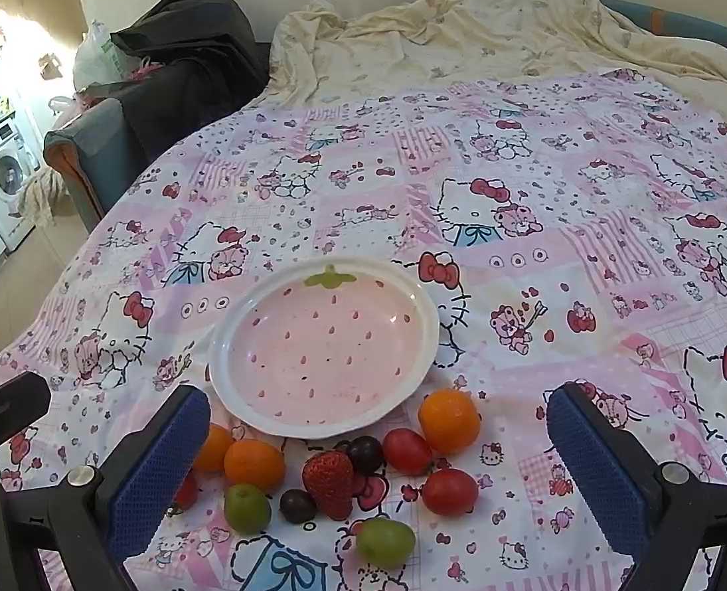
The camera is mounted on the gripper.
Prompt: Depth-wise, which is further back, the pink strawberry-patterned bowl at pixel x=326, y=344 or the point at x=545, y=584? Reply in plain English.
Response: It's the pink strawberry-patterned bowl at pixel x=326, y=344.

Prompt: What distance separates the pink strawberry-patterned bowl at pixel x=326, y=344 from the point at x=682, y=212? Reply in plain English.
Response: Around 0.426 m.

Prompt: What is the Euclidean distance between the point at x=693, y=469 and the point at x=536, y=52? Reply in plain English.
Response: Around 1.205 m, point to point.

